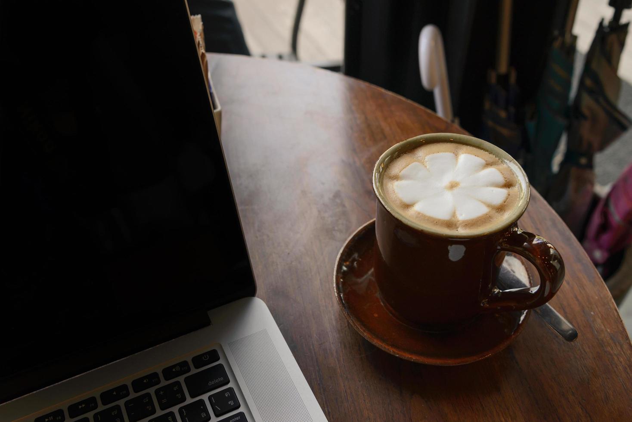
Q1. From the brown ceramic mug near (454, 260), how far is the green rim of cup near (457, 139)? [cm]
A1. about 8.6 cm

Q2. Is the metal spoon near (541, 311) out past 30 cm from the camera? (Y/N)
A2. Y

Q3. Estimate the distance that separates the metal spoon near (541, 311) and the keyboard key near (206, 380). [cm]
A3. about 21.1 cm

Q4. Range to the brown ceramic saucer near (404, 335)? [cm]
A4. about 45.5 cm

